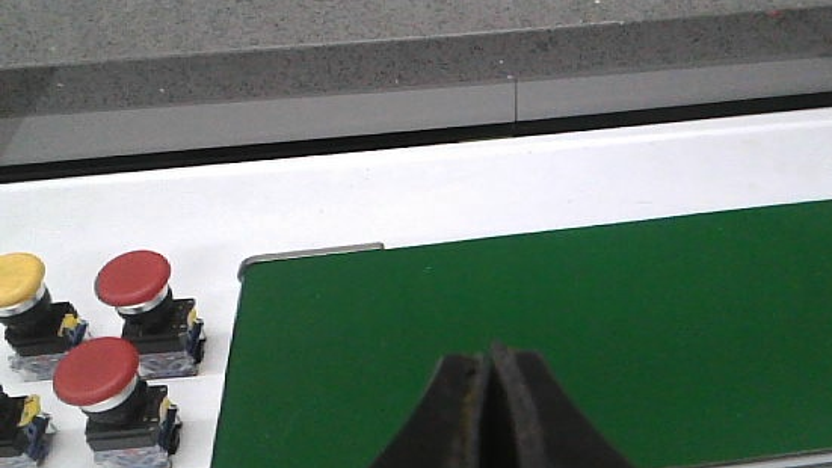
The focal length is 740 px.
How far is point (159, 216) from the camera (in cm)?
54.0
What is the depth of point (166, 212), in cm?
54.3
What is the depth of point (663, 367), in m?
0.347
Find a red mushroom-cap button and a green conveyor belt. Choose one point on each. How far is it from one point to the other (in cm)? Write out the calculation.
Red mushroom-cap button: pixel (132, 278), depth ≈ 39.3 cm
Green conveyor belt: pixel (752, 332), depth ≈ 35.9 cm
Difference across the image ≈ 31.6 cm
Depth difference = 39.3 - 35.9 = 3.4 cm
Total distance = √(difference across the image² + depth difference²) = √(31.6² + 3.4²) = 31.8 cm
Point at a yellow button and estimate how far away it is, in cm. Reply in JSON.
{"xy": [21, 270], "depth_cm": 39.9}
